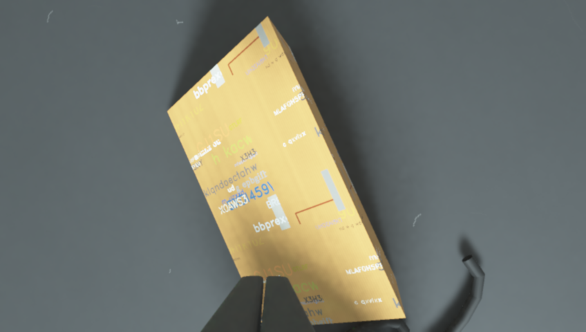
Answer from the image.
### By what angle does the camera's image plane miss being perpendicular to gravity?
Around 10°.

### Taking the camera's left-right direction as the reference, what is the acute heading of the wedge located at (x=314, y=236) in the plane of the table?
Around 65°.

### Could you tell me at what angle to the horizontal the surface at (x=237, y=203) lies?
Around 33°.

